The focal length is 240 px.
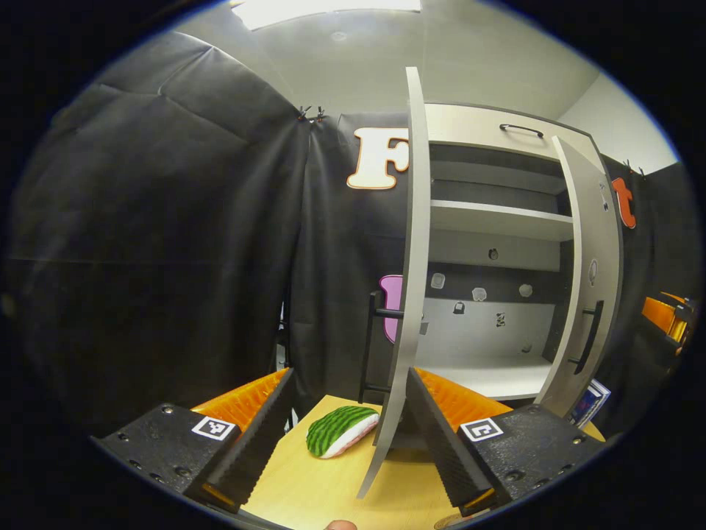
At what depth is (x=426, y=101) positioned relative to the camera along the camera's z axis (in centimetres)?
42.7

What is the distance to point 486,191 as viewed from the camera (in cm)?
62.2

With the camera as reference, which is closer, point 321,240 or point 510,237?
point 510,237

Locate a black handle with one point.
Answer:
[368,335]

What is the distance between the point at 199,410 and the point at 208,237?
1.594 feet

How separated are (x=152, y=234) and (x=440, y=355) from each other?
827 millimetres

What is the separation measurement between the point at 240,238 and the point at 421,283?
524 millimetres

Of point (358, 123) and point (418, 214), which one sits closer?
point (418, 214)

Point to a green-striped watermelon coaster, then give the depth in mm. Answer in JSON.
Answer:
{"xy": [341, 430], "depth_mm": 502}

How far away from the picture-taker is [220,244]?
0.494 m

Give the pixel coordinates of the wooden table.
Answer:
(337, 493)

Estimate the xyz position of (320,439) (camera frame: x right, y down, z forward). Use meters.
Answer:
(-0.089, 0.542, 0.475)

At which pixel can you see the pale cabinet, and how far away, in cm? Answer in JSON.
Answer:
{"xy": [491, 221], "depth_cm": 48.7}

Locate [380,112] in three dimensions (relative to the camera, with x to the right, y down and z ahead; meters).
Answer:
(0.121, -0.750, 0.820)

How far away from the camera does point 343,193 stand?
2.758 ft

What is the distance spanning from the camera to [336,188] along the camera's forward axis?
0.849 m

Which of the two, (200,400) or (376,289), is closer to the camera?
(200,400)

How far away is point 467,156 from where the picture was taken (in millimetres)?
461

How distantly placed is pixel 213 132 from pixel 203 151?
0.218 feet

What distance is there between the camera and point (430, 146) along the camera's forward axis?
447 millimetres

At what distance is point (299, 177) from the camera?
0.828 meters
